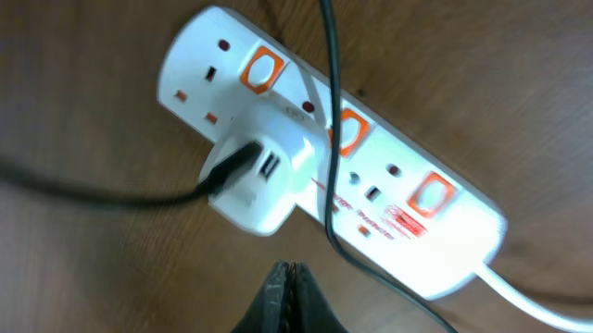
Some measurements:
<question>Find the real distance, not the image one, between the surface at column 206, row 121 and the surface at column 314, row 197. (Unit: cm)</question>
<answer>7.8 centimetres</answer>
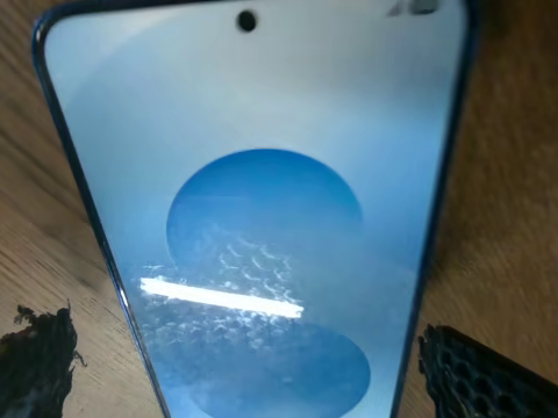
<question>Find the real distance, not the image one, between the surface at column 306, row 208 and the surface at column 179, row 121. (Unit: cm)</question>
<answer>3.4 centimetres</answer>
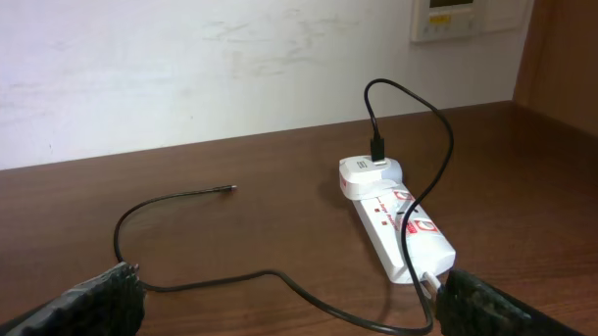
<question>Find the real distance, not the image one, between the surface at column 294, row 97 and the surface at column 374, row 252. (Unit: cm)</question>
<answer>36.2 centimetres</answer>
